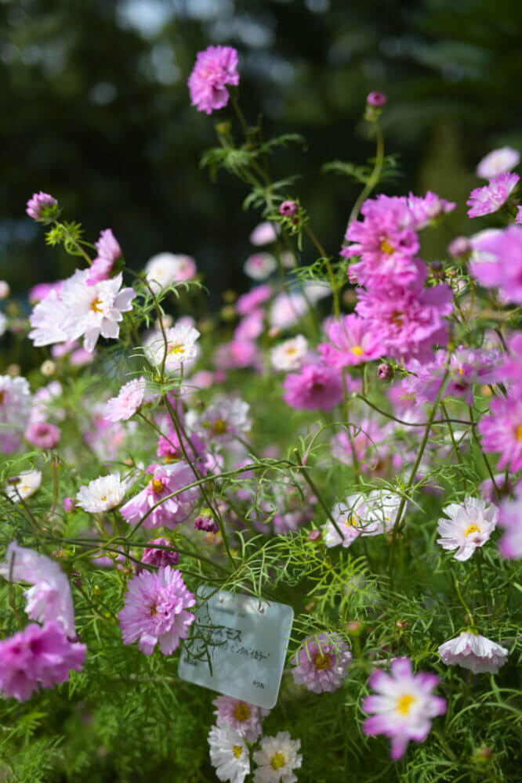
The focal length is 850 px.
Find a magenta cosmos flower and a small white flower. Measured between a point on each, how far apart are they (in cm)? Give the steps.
Magenta cosmos flower: at (402, 705), depth: about 56.7 cm
Small white flower: at (473, 653), depth: about 74.5 cm
Offset in the image plane: about 9.4 cm
Depth offset = 74.5 - 56.7 = 17.8 cm
Straight-line distance = sqrt(offset in the image plane^2 + depth offset^2) = sqrt(9.4^2 + 17.8^2) = 20.1 cm
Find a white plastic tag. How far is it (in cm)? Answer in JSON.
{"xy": [237, 646], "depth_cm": 81.3}
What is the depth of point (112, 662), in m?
0.851
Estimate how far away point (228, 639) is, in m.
0.818
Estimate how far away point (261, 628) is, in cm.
80.7
